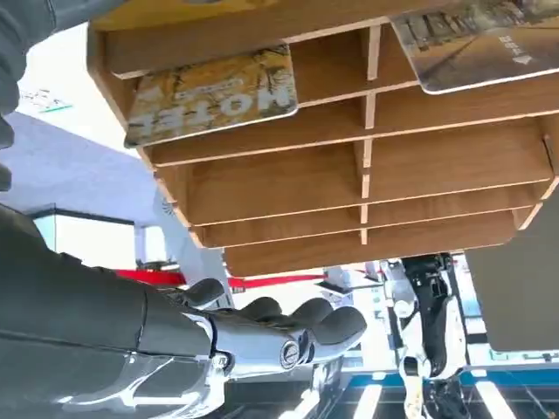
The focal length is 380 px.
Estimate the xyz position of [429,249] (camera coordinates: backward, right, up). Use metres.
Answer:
(-0.247, 0.097, -0.026)

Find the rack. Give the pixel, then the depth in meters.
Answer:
(438, 175), 0.206 meters

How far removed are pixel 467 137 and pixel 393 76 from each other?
9.0 centimetres

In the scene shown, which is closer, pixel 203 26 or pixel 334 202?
pixel 203 26

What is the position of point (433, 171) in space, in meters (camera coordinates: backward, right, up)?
(-0.207, 0.083, 0.021)

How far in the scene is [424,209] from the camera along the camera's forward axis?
0.23 meters

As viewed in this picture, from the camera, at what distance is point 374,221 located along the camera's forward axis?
22.6 cm

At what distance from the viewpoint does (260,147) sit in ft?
0.55

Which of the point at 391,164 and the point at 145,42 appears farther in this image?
the point at 391,164

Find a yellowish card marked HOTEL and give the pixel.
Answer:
(211, 92)

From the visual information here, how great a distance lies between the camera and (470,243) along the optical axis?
24.4 cm

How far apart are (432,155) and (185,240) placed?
135.7cm

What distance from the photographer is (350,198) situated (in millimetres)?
206

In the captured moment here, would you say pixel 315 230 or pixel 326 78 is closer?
pixel 326 78

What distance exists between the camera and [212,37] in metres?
0.13

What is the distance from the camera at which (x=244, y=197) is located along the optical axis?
8.37 inches

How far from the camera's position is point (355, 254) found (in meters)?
0.25

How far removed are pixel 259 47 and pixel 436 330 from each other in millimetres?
2070

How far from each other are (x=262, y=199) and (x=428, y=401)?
2186mm
